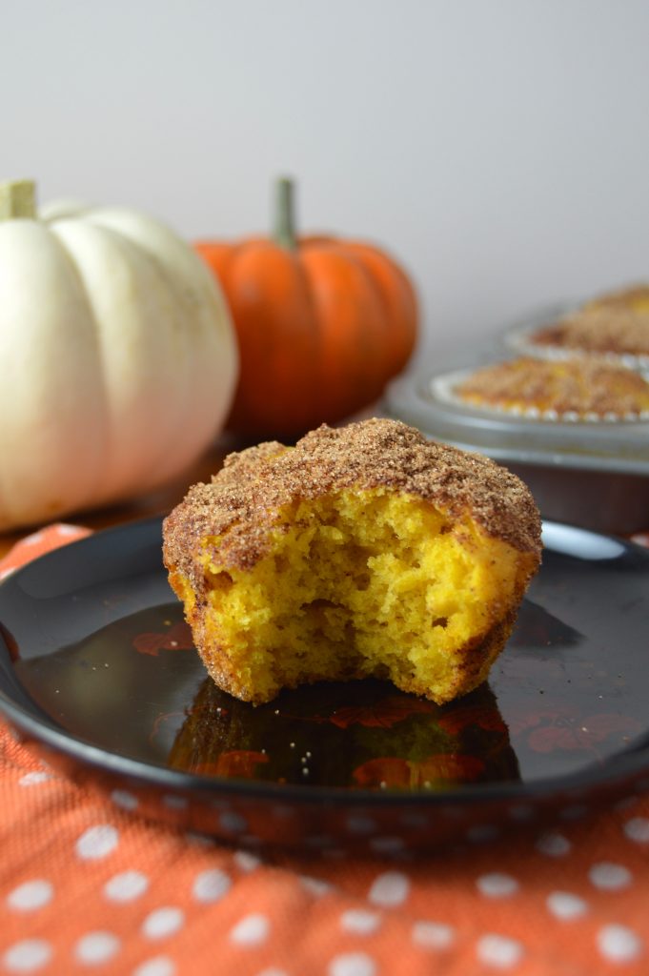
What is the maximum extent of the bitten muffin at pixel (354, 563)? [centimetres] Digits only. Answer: 7
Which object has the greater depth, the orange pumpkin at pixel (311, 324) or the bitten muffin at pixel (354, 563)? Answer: orange pumpkin
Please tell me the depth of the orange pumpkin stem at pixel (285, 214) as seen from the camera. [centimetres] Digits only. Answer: 54
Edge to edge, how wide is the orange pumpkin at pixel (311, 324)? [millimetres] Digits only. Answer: 78
